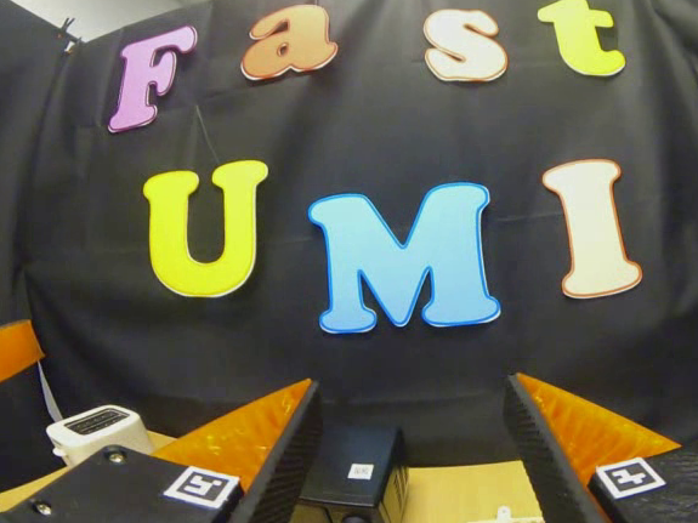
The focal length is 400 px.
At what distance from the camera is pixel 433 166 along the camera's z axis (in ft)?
2.261

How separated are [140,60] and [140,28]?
0.169m

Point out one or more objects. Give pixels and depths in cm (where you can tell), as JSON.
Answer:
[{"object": "oven", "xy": [352, 500], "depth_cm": 37.5}, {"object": "white toaster", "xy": [97, 431]}]

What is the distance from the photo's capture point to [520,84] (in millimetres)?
659

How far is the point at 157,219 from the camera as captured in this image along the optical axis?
79.0 cm

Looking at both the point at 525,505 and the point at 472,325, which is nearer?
the point at 525,505

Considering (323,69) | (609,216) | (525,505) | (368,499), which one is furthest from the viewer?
(323,69)

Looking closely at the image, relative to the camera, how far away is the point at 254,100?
2.461ft

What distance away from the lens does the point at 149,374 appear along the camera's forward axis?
2.563ft

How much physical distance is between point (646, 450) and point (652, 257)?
2.256 feet

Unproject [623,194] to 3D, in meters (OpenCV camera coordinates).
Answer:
(0.513, -0.132, 0.588)

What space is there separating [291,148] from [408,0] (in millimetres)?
507

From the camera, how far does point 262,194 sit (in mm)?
748

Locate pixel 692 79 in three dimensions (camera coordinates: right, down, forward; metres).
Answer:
(0.756, -0.444, 0.513)

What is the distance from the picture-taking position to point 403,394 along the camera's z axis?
0.683 m

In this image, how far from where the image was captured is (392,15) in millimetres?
724

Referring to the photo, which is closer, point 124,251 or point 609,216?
point 609,216

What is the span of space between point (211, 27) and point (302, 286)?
78.4 centimetres
